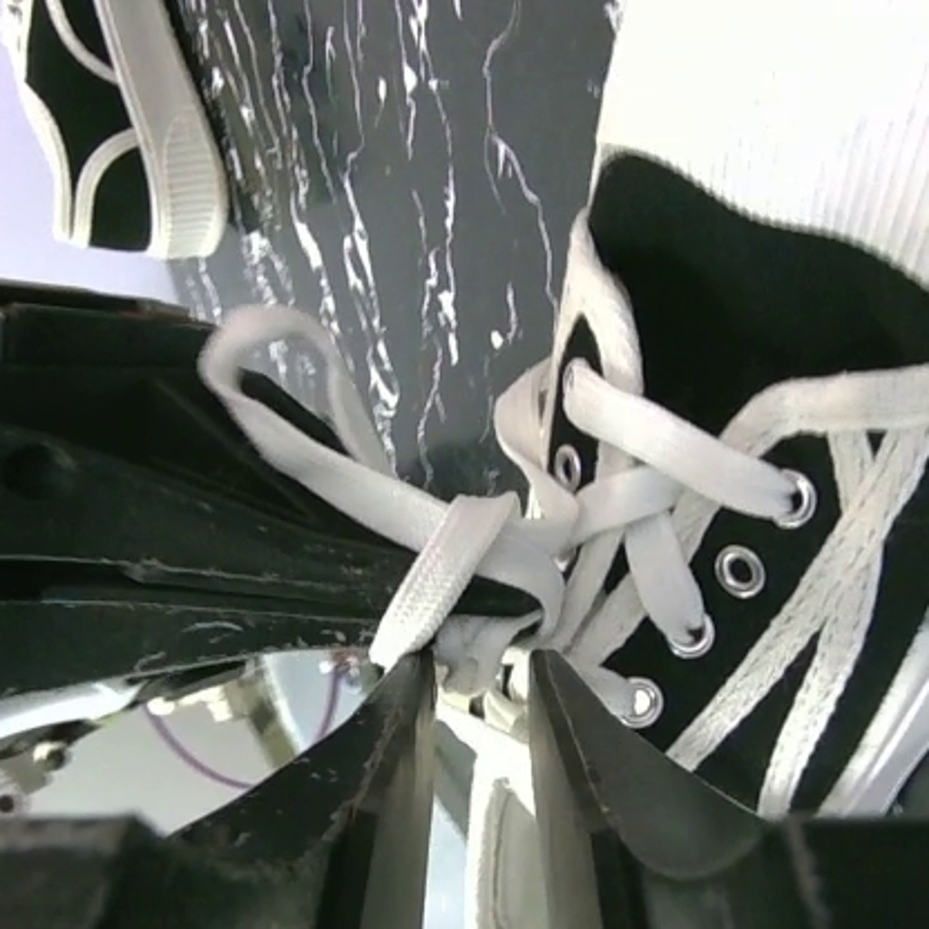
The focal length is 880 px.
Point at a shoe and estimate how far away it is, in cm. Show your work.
Pixel: (103, 79)
Edge pixels: (41, 145), (199, 103)
Apparent size = √((199 − 41)² + (145 − 103)²) = 163 px
Physical size ≈ 7.9 cm
Depth = focal length × physical size / apparent size = 880 × 7.9 / 163 = 42.7 cm
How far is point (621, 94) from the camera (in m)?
0.138
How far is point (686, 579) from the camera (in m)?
0.145
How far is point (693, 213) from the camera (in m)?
0.134
